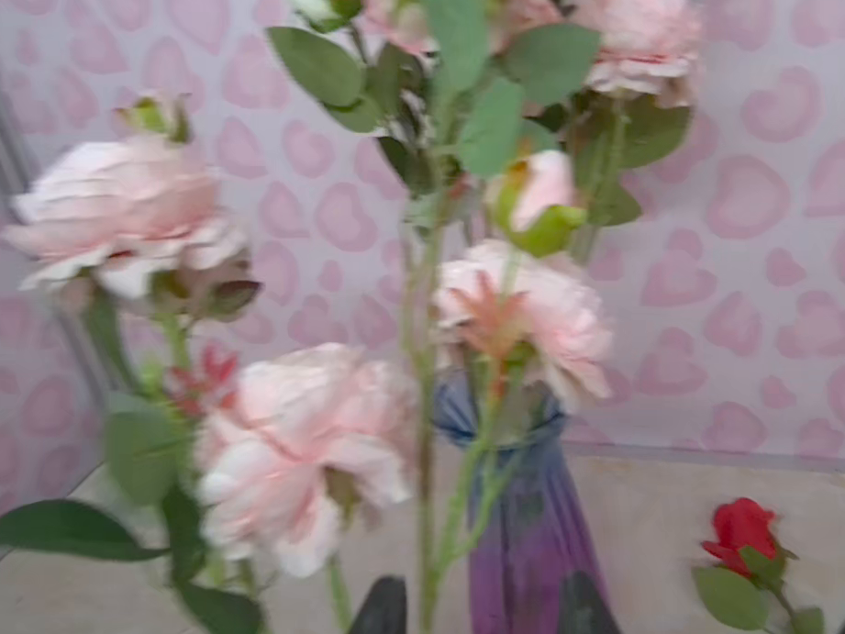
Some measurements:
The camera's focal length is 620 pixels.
Input: Flicking between left and right images of a stereo camera here, which would appear to jump less: the pink rose at (x=316, y=412) or the purple-blue vase at (x=537, y=546)?
Output: the purple-blue vase
Input: Does nudging the pink rose at (x=316, y=412) on its left side, as the camera sees it, move it closer or farther, relative to the purple-blue vase at (x=537, y=546)?
Output: closer
Input: Would moving the purple-blue vase at (x=537, y=546) a bit to the left, as the camera sees it, bring it sideways closer to the pink rose at (x=316, y=412)?
Output: yes
